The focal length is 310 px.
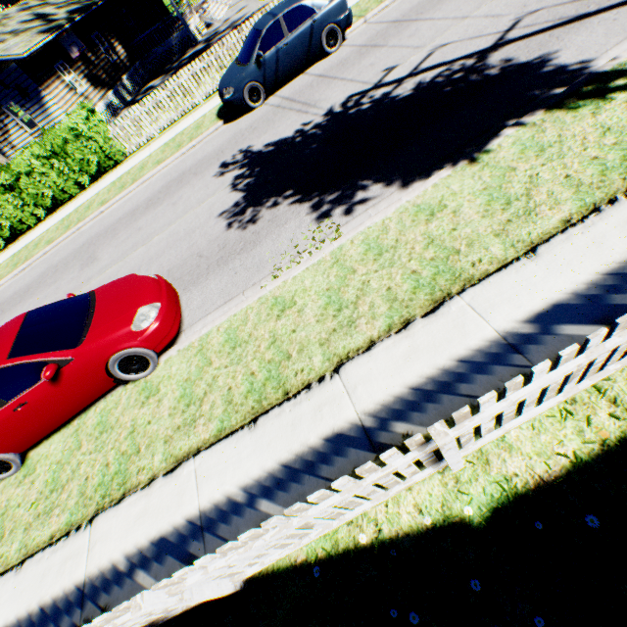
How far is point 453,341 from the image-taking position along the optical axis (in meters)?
3.55

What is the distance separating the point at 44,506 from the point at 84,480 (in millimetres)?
803

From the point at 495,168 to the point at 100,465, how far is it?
7463mm

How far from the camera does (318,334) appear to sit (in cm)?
439

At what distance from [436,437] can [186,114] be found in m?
16.8

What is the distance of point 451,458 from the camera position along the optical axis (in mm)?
2490

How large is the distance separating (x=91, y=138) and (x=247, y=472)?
15.7 metres

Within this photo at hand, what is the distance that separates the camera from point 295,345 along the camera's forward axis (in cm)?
446

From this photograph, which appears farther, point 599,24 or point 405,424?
point 599,24

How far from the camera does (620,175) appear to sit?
3.75 m

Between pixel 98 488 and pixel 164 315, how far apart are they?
268 centimetres

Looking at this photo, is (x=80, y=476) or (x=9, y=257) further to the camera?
(x=9, y=257)

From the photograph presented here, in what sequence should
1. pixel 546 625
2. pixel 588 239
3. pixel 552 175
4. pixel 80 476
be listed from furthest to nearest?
1. pixel 80 476
2. pixel 552 175
3. pixel 588 239
4. pixel 546 625

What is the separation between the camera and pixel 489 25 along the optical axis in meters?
7.06

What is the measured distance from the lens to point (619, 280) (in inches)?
125

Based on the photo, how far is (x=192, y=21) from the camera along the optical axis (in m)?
22.9

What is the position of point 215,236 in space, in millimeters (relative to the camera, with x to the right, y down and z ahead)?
(-2272, -1775, 7234)

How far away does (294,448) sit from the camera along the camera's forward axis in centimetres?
367

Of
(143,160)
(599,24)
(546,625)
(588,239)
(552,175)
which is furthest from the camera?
(143,160)

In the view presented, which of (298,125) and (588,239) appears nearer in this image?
(588,239)

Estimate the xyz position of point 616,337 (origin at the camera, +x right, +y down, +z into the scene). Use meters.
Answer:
(2.02, 0.16, 2.08)

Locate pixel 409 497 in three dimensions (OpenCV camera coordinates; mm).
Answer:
(925, 1780, 3037)

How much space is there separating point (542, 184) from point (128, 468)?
695 cm
